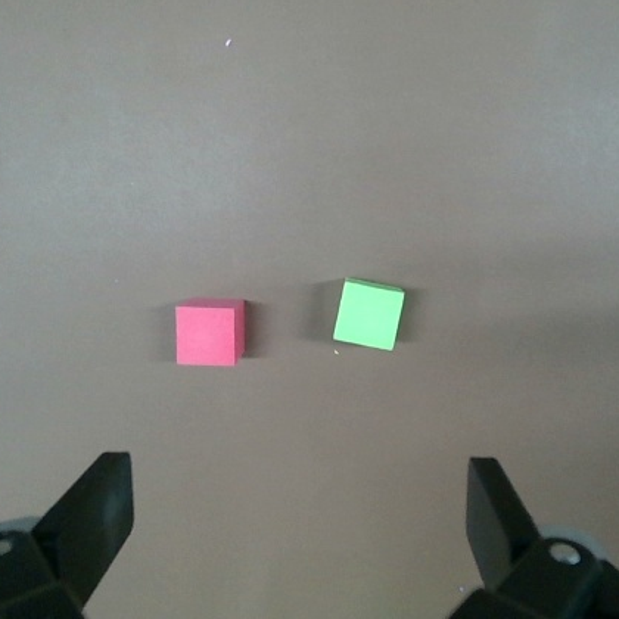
1. Moving the green cube seen at x=369, y=310 toward the pink matte foam cube seen at x=208, y=324: is that a move to the left or to the right in this view?
left
2. Is the green cube seen at x=369, y=310 narrow enough to fit between fingers with a 40 millimeters opening? (yes/no)
no
